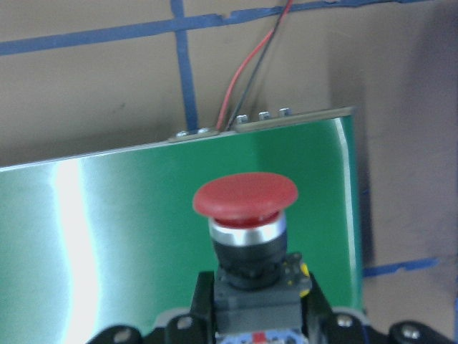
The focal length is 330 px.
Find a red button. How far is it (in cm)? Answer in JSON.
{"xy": [244, 197], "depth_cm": 12.9}
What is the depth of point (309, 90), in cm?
28.4
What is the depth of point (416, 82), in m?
0.29
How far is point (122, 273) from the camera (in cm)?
23.2
